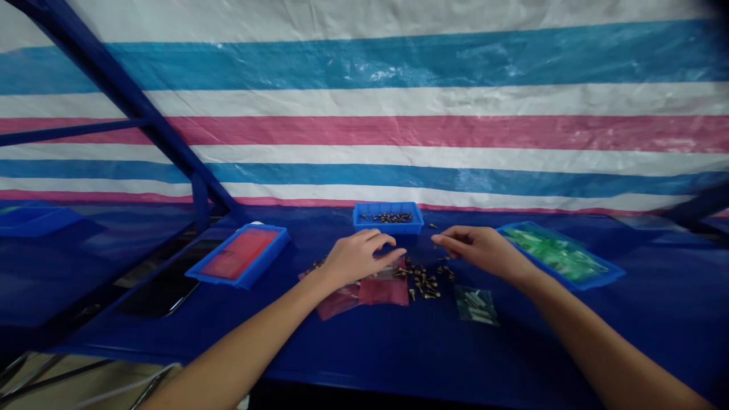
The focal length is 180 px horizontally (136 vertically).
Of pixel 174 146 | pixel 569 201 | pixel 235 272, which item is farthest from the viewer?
pixel 569 201

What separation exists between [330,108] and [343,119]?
35mm

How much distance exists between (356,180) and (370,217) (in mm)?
132

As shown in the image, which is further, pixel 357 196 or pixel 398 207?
pixel 357 196

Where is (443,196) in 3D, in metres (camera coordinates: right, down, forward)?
(0.206, -0.033, 0.461)

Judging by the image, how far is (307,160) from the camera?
433 millimetres

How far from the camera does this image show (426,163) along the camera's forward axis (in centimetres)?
41.4

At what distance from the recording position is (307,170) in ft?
1.486

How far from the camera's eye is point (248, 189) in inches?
19.22

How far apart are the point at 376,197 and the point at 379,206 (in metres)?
0.067

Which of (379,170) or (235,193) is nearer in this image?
(379,170)

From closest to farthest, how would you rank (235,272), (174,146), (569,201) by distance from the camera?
(235,272), (174,146), (569,201)

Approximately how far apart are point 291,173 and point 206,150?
19.6 cm

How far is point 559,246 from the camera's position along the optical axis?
1.033 ft

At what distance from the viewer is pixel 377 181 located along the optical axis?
46.7 cm

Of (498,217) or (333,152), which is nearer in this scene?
(333,152)

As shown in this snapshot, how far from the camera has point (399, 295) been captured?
28.0cm

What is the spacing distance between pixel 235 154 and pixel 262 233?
263 millimetres

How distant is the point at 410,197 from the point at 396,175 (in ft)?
0.300

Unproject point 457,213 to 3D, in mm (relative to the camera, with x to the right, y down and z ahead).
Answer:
(260, 26, 496)

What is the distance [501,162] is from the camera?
1.280 ft

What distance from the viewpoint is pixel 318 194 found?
518 mm

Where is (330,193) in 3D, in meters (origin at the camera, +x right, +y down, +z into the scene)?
(-0.097, -0.051, 0.522)
